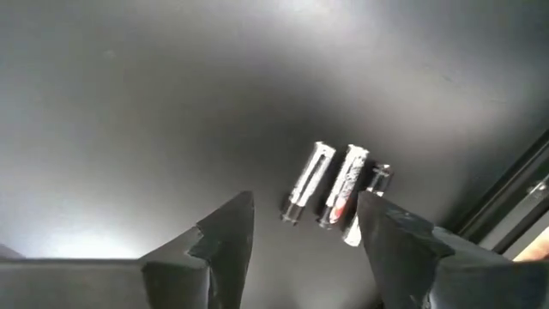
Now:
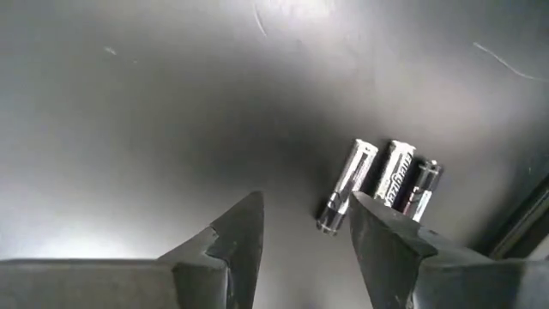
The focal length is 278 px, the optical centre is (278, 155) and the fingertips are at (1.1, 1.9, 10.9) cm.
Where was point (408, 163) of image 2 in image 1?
[361, 165]
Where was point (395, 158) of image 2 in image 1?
[350, 160]
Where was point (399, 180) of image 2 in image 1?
[351, 180]
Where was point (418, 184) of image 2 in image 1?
[370, 185]
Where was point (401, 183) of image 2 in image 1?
[353, 182]
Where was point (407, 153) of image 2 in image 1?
[360, 156]
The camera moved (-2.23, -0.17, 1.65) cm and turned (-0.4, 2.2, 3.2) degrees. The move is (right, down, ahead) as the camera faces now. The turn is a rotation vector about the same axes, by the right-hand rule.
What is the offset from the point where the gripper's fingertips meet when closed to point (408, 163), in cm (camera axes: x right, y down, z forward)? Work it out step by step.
Same point in image 1: (361, 165)
Lens distortion: small
Corrected for the turn = (361, 165) rotated by (0.4, -2.2, -3.2) degrees = (350, 159)
Parallax in x = 350 - 408 = -58 px
Pixels from centre = 350 - 278 = 72 px
Depth = (focal length * move right - pixels from centre * move ahead) / parallax = (278 * (-2.23) - 72 * 1.65) / (-58) = (-619.94 - 118.8) / (-58) = -738.74 / (-58) = 12.7 cm
Right of the camera = (x - centre x) * depth / focal length = (408 - 278) * 12.7 / 278 = 5.9 cm
Down from the camera = (y - centre y) * depth / focal length = (163 - 155) * 12.7 / 278 = 0.4 cm
Offset = (right, down, depth) - fingertips = (5.9, 0.4, 12.7) - (1.1, 1.9, 10.9) = (4.8, -1.5, 1.8) cm
Between the fingers? no
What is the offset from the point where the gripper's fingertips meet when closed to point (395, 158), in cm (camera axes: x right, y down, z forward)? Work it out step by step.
Same point in image 1: (350, 160)
Lens distortion: small
Corrected for the turn = (350, 160) rotated by (0.4, -2.2, -3.2) degrees = (339, 154)
Parallax in x = 339 - 395 = -56 px
Pixels from centre = 339 - 278 = 61 px
Depth = (focal length * move right - pixels from centre * move ahead) / parallax = (278 * (-2.23) - 61 * 1.65) / (-56) = (-619.94 - 100.65) / (-56) = -720.59 / (-56) = 12.9 cm
Right of the camera = (x - centre x) * depth / focal length = (395 - 278) * 12.9 / 278 = 5.4 cm
Down from the camera = (y - centre y) * depth / focal length = (158 - 155) * 12.9 / 278 = 0.1 cm
Offset = (right, down, depth) - fingertips = (5.4, 0.1, 12.9) - (1.1, 1.9, 10.9) = (4.3, -1.8, 2.0) cm
Between the fingers? no
